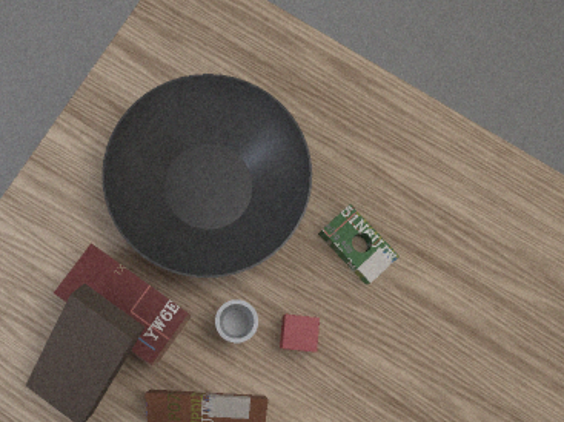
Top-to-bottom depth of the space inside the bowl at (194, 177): 6.0 centimeters
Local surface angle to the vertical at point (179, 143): 54 degrees
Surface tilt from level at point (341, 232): 0 degrees
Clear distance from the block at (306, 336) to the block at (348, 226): 7.5 centimeters
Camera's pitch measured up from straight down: 13 degrees
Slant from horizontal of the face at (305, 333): 0 degrees
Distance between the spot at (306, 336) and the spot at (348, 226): 14.3 centimeters
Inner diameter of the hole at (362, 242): 2.4 centimeters
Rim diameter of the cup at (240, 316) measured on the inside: 3.9 centimeters
